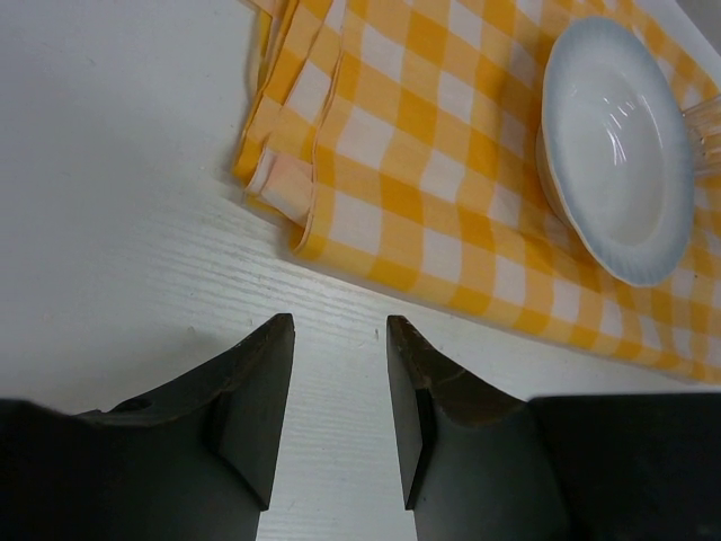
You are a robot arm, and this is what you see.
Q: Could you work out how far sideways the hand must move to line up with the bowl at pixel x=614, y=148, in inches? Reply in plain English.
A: To line the gripper up with the bowl at pixel x=614, y=148, it needs to move 7.9 inches to the right.
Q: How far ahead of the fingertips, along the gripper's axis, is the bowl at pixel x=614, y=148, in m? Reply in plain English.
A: In the gripper's forward direction, the gap from the tips to the bowl at pixel x=614, y=148 measures 0.206 metres.
